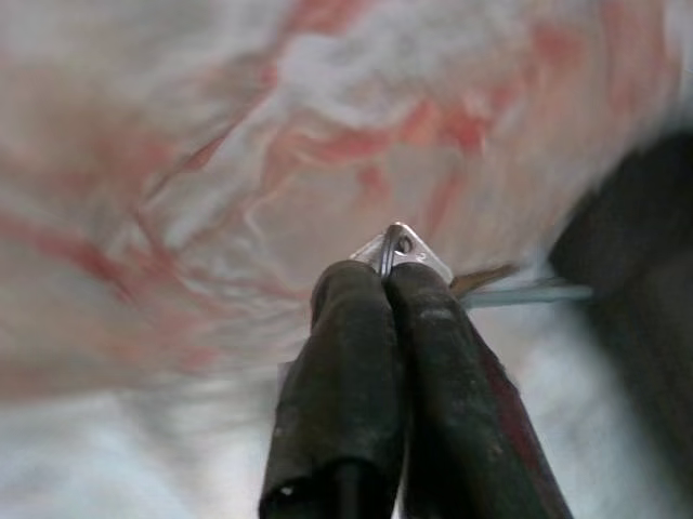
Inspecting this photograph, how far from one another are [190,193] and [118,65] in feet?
0.304

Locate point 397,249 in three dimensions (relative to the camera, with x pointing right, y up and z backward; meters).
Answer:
(0.012, 0.001, -0.104)

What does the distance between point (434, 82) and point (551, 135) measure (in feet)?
0.464

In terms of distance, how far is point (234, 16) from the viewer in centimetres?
19.7

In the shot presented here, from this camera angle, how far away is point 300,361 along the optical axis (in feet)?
0.209

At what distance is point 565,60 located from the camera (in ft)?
0.949

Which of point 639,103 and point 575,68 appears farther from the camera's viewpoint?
point 639,103

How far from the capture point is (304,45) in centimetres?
22.0

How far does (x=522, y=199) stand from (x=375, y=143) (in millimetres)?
200

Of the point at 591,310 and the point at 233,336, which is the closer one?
the point at 233,336

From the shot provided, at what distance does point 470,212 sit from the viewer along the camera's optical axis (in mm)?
414

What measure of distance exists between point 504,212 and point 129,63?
0.350 metres

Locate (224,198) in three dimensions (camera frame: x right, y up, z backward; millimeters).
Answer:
(-81, 36, -292)

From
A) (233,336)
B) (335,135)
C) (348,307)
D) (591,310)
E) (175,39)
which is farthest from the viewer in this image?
(591,310)

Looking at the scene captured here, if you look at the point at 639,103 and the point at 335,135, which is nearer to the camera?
the point at 335,135

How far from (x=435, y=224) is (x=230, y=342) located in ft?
0.847

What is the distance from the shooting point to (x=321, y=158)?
29.0cm

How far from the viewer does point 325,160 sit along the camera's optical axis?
29.2 cm

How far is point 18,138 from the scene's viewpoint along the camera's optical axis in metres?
0.213

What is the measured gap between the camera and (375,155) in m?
0.304

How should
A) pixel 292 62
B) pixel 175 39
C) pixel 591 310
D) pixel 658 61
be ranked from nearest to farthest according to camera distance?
pixel 175 39 → pixel 292 62 → pixel 658 61 → pixel 591 310

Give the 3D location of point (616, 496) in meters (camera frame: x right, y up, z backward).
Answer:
(0.527, -0.478, -0.859)

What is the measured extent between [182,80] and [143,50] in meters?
0.022
